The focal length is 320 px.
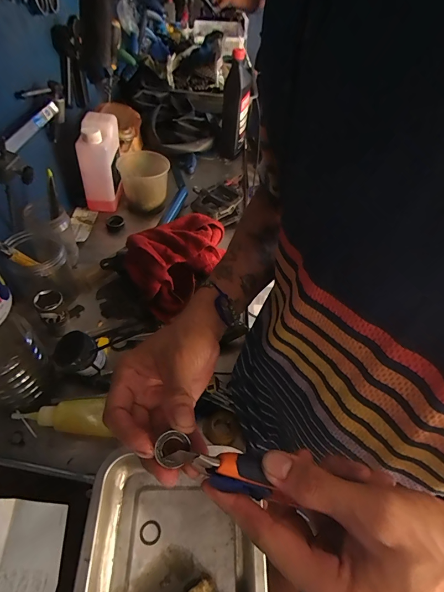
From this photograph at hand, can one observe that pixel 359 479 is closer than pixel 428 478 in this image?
Yes

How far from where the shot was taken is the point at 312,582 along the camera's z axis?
16.8cm

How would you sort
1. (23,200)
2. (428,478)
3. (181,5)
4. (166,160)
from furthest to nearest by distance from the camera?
(181,5) > (166,160) > (23,200) > (428,478)

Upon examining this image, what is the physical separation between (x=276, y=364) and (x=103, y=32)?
458 mm

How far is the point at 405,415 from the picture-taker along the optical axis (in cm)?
23.1

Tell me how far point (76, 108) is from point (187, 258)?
0.532 m

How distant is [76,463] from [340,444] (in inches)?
13.31

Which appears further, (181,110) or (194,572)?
(181,110)

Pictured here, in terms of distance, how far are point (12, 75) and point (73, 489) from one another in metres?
0.637

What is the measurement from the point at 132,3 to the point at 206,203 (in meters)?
0.832

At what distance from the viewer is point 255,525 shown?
0.193m

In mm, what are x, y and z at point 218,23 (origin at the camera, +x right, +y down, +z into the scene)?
(-26, -1525, 1860)

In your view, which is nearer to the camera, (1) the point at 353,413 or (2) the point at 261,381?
(1) the point at 353,413

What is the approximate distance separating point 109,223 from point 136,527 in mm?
592

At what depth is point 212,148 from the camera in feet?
3.243

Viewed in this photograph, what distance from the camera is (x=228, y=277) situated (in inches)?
14.05

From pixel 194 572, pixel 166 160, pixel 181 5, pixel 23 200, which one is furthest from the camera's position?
pixel 181 5

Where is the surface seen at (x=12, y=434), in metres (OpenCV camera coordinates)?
(-0.293, 0.194, 0.428)

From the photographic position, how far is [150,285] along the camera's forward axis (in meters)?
0.540

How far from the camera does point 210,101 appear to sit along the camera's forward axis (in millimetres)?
1108

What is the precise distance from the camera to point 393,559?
16.0 cm

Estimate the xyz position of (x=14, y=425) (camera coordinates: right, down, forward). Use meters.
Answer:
(-0.295, 0.184, 0.437)

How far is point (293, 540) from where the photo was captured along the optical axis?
18.5 centimetres
